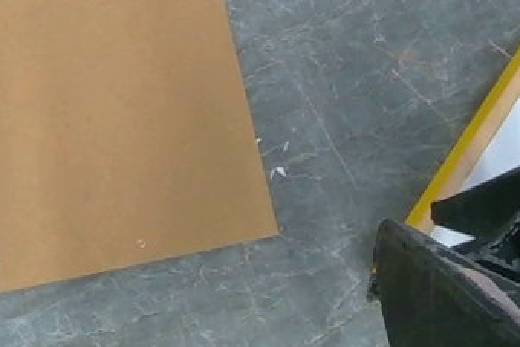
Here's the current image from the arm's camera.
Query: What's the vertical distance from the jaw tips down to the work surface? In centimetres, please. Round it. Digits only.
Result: 26
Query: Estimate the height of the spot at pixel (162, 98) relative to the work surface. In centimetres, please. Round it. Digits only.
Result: 0
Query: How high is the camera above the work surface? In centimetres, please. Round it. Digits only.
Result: 41
